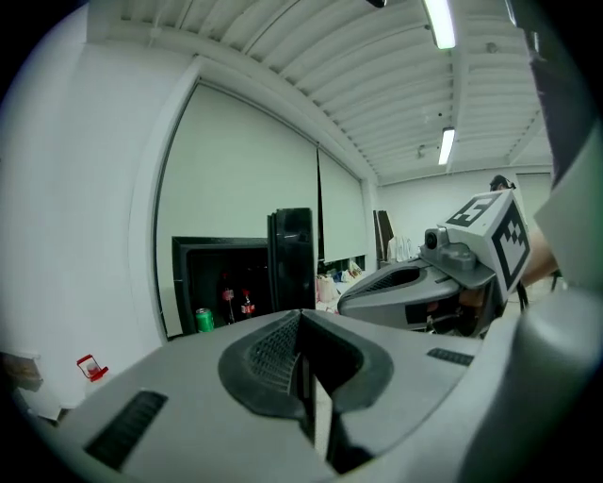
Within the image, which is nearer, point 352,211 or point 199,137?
point 199,137

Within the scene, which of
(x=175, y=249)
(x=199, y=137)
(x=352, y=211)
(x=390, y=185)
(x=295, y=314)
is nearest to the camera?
(x=295, y=314)

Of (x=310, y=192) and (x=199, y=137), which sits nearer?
(x=199, y=137)

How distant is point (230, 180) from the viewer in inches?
40.24

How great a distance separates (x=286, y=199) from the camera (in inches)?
58.61

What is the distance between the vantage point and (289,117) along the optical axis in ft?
4.732

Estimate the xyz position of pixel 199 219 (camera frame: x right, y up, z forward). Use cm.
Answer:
(-69.3, 14.3, 84.9)

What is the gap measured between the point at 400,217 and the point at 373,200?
0.956 metres

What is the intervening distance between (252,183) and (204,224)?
54.7 cm

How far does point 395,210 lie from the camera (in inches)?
137.35

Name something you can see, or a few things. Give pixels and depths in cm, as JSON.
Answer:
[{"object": "fridge", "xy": [227, 279], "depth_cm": 62.5}]

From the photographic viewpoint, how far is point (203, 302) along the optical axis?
0.539 meters

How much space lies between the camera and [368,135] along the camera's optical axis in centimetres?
206.0

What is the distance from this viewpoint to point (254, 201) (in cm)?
119.6

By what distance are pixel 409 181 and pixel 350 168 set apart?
2.011 meters

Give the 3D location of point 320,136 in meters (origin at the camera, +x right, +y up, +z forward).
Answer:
(0.297, 1.536, 1.821)

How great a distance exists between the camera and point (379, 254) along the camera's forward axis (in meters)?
3.093

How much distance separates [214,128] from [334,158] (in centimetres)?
203.0
